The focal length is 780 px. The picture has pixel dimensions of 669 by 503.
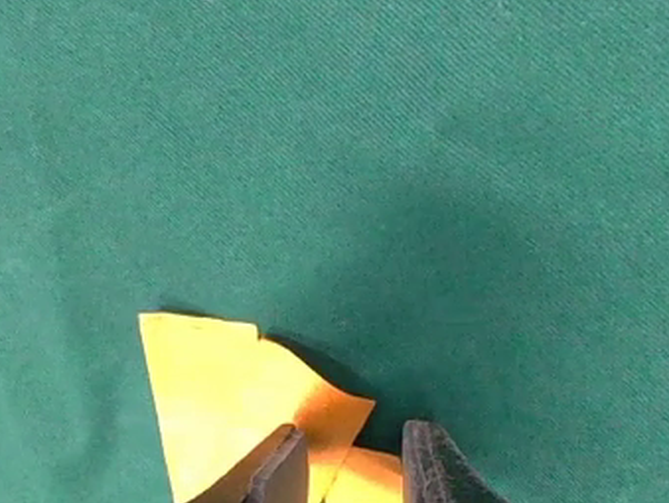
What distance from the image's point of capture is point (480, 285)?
128 millimetres

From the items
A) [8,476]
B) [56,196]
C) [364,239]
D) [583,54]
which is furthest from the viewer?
[8,476]

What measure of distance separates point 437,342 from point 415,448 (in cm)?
2.1

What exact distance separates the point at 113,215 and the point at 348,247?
4.7 cm

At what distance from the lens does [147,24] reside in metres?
0.14

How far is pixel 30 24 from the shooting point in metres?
0.14

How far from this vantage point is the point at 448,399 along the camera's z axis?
0.14 meters

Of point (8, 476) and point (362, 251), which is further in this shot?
point (8, 476)

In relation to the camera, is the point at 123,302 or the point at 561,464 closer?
the point at 561,464

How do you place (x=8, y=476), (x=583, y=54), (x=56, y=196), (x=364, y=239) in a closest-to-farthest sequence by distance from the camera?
1. (x=583, y=54)
2. (x=364, y=239)
3. (x=56, y=196)
4. (x=8, y=476)

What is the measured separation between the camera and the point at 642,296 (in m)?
0.12

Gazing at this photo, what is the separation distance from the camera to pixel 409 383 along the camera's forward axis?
14.0cm

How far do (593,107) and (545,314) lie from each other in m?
0.03

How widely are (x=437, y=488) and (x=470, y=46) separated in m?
0.06

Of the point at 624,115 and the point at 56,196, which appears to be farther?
the point at 56,196

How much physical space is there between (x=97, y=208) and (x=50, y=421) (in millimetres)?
56

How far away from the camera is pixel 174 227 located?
14.7 cm

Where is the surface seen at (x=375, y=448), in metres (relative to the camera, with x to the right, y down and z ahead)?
(0.008, 0.038, 0.148)

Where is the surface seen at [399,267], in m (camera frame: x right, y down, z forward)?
(0.011, 0.003, 0.133)

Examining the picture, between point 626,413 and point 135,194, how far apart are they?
96mm

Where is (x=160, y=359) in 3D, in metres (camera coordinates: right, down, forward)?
(-0.035, 0.022, 0.157)

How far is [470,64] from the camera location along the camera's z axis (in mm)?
117

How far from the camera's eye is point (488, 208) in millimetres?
124
